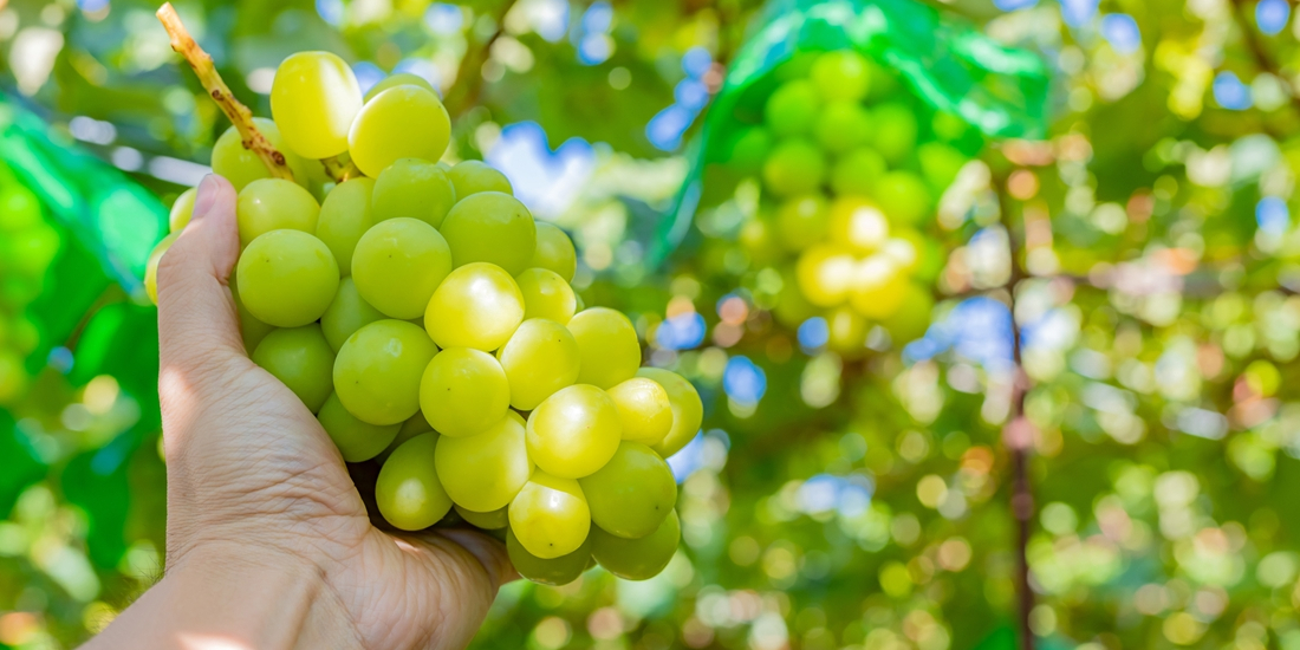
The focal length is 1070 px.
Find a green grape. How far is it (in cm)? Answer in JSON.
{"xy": [314, 103], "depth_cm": 29.7}
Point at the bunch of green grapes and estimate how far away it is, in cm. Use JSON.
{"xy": [449, 333], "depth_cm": 27.5}
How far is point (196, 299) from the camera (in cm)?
29.0
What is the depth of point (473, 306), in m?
0.27
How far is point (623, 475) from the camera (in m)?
0.28
